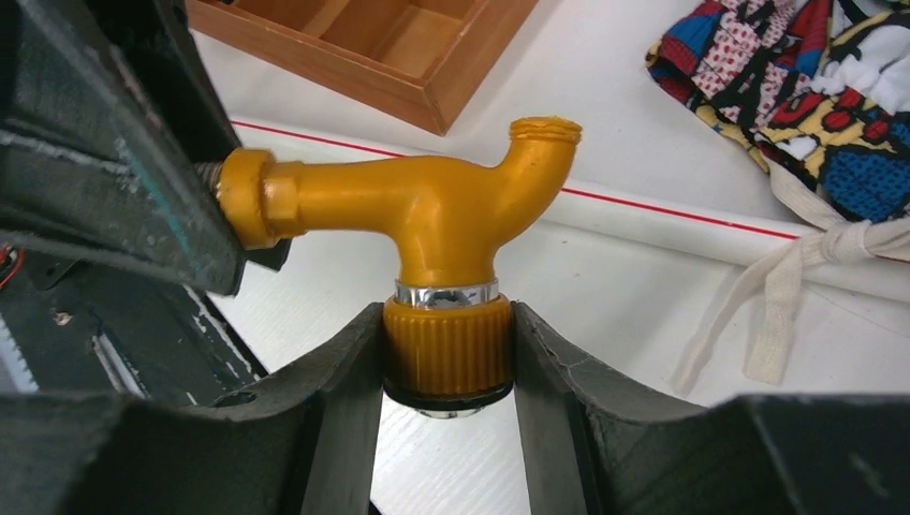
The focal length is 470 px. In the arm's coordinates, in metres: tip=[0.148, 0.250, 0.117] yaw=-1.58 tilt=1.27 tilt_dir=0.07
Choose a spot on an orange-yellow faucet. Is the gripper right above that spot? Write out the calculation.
Orange-yellow faucet: at (450, 206)
Where the gripper would land: (447, 311)
Error right in the picture ≈ 0.011 m
Error up in the picture ≈ 0.015 m
Picture right, in the arm's axes = (cos(yaw), sin(yaw)) = (cos(-1.58), sin(-1.58)) = (-0.009, -1.000)
Picture up, in the arm's axes = (-sin(yaw), cos(yaw)) = (1.000, -0.009)
Move = error right × picture right + error up × picture up = 0.011 × (-0.009, -1.000) + 0.015 × (1.000, -0.009) = (0.015, -0.011) m
Target = tip + move = (0.148, 0.250) + (0.015, -0.011) = (0.163, 0.239) m
Length of the move = √(0.015² + (-0.011)²) = 0.019 m
Lined up (within 0.02 m)? 0.019 < 0.02, so yes
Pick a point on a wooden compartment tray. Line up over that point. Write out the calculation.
Wooden compartment tray: at (402, 54)
Where the gripper would land: (447, 311)
Error right in the picture ≈ -0.060 m
Error up in the picture ≈ 0.218 m
Picture right, in the arm's axes = (cos(yaw), sin(yaw)) = (cos(-1.58), sin(-1.58)) = (-0.009, -1.000)
Picture up, in the arm's axes = (-sin(yaw), cos(yaw)) = (1.000, -0.009)
Move = error right × picture right + error up × picture up = -0.060 × (-0.009, -1.000) + 0.218 × (1.000, -0.009) = (0.219, 0.058) m
Target = tip + move = (0.148, 0.250) + (0.219, 0.058) = (0.367, 0.308) m
Length of the move = √(0.219² + 0.058²) = 0.227 m
Already lined up (within 0.02 m)? 0.227 ≥ 0.02, so no
